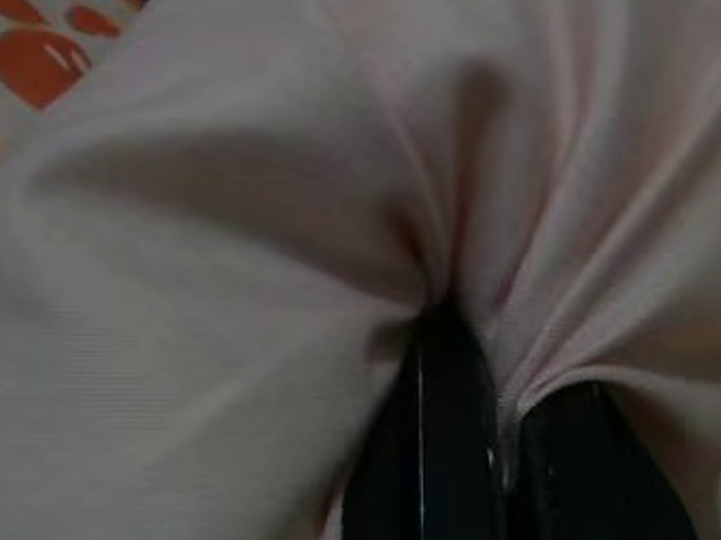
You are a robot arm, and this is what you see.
The spot at pixel (224, 302) is at a depth of 0.08m.
The spot at pixel (69, 275) is at a depth of 0.08m.
Between the spot at pixel (509, 49) and the spot at pixel (169, 511), the one closer to the camera is the spot at pixel (169, 511).
Measured from the camera, the closer of the spot at pixel (222, 530) and the spot at pixel (407, 7) is the spot at pixel (222, 530).
Measured point to point, the spot at pixel (24, 343) and the spot at pixel (407, 7) are 0.06m apart.
The z-distance from the camera to the spot at pixel (24, 343) is 0.08m.
From the spot at pixel (224, 302) to the spot at pixel (222, 530) it is 0.02m.
